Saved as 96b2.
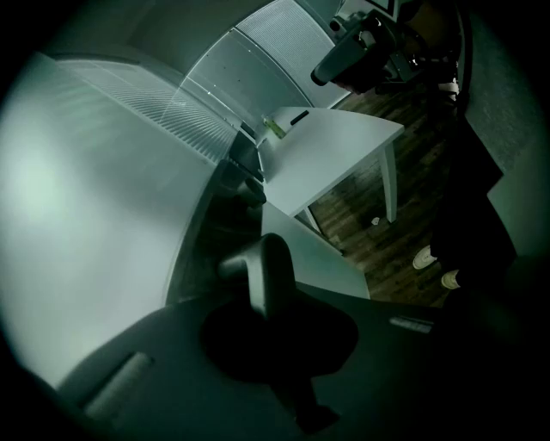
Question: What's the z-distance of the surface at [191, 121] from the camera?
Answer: Along the camera's viewing axis, the surface at [191, 121] is 552 millimetres out.

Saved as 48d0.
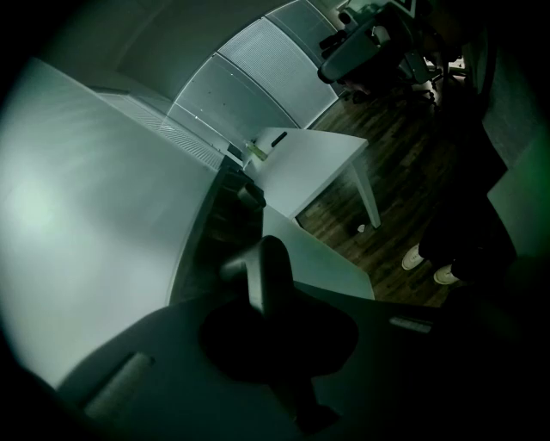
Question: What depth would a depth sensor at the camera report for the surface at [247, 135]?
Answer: As far as I can tell, the surface at [247, 135] is 2134 millimetres from the camera.

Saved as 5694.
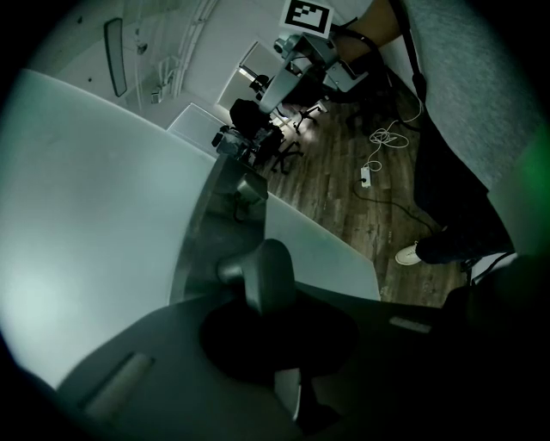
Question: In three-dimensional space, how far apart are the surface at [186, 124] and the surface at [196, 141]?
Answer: The surface at [186, 124] and the surface at [196, 141] sit about 528 millimetres from each other.

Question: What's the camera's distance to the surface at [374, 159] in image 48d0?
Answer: Looking through the camera, the surface at [374, 159] in image 48d0 is about 1035 millimetres away.

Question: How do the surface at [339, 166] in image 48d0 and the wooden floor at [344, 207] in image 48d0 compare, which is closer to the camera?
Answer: Of the surface at [339, 166] in image 48d0 and the wooden floor at [344, 207] in image 48d0, the camera is closer to the surface at [339, 166] in image 48d0.

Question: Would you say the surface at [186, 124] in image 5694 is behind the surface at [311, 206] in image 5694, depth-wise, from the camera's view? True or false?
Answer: true

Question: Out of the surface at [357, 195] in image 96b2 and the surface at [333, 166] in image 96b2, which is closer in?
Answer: For the surface at [357, 195] in image 96b2 versus the surface at [333, 166] in image 96b2, closer to the camera is the surface at [333, 166] in image 96b2.

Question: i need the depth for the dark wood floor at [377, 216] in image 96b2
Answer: Measured from the camera, the dark wood floor at [377, 216] in image 96b2 is 845 millimetres away.

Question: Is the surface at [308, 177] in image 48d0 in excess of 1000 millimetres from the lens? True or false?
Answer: false

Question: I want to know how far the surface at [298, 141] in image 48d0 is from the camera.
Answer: In camera coordinates, the surface at [298, 141] in image 48d0 has a depth of 698 millimetres.

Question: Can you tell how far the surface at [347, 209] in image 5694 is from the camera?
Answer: The distance from the camera to the surface at [347, 209] in image 5694 is 1045 millimetres.

